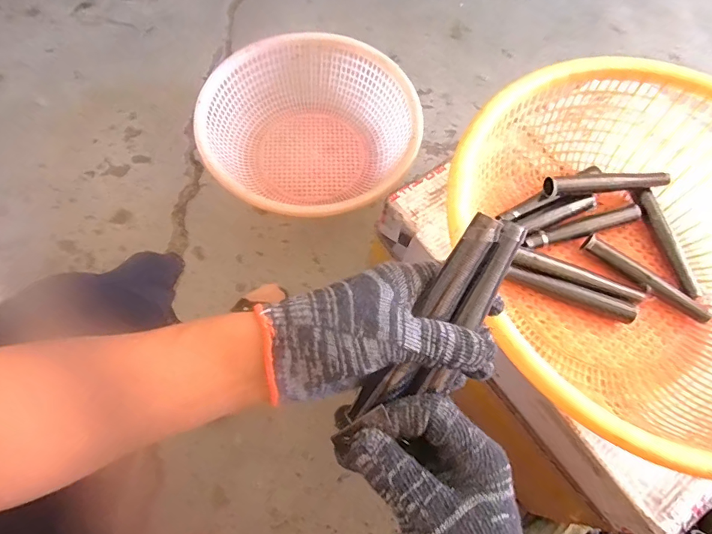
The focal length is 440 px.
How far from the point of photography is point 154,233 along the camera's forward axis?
81.1 cm

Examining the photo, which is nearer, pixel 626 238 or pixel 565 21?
pixel 626 238

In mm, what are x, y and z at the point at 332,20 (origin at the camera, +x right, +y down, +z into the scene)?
(-58, -595, 1048)

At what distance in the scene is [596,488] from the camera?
471 mm

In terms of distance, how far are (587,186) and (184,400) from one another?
1.610 ft

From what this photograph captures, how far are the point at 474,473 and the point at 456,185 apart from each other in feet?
0.834

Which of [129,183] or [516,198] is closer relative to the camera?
[516,198]

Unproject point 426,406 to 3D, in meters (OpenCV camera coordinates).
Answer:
(0.039, 0.078, 0.246)

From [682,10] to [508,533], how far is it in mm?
1431

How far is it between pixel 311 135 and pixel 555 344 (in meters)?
0.653

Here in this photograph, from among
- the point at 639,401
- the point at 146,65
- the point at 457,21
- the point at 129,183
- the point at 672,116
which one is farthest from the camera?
the point at 457,21

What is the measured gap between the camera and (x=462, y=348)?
24.0 centimetres

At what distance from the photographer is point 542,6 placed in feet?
3.598

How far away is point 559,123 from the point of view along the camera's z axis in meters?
0.530

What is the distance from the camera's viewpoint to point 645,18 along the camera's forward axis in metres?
1.122

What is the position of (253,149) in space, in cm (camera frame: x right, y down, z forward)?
(-21.2, -24.2, 88.6)

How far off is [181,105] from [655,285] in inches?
34.95

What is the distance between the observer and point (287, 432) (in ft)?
2.251

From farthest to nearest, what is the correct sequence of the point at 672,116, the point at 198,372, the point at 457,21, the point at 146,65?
the point at 457,21 > the point at 146,65 > the point at 672,116 > the point at 198,372

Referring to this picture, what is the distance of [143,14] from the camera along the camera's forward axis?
101.2 centimetres

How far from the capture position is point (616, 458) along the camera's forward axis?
0.445 metres

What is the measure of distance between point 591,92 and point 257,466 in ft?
2.224

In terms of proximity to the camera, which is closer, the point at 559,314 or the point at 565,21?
the point at 559,314
